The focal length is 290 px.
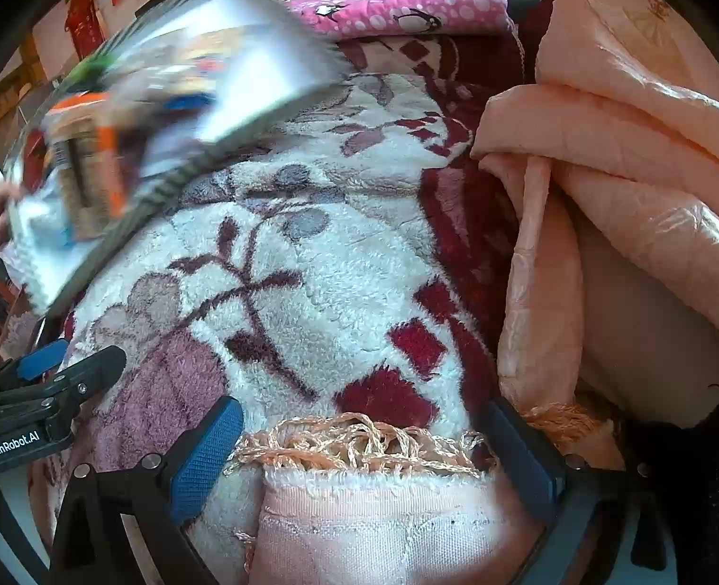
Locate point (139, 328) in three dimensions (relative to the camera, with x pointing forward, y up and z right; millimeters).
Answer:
(131, -18, -126)

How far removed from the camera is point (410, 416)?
0.10m

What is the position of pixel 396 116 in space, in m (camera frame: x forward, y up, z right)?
(0.270, 0.189, 0.039)

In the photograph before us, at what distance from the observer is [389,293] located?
0.413ft

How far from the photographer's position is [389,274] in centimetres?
13.2

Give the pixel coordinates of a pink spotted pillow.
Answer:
[405, 11]

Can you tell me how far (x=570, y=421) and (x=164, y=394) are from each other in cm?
16.8

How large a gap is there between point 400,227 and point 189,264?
0.404 ft

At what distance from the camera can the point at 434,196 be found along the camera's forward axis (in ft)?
0.53

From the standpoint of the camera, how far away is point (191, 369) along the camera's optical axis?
113 mm

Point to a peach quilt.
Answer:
[627, 153]

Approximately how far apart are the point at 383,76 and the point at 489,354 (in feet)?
1.10

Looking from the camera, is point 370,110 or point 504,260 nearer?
point 504,260

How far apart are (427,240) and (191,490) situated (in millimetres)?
144

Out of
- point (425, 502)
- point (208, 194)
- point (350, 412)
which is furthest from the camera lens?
point (208, 194)

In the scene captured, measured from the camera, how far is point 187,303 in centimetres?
13.5

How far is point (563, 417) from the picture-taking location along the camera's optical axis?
77 millimetres

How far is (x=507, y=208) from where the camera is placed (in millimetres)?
154
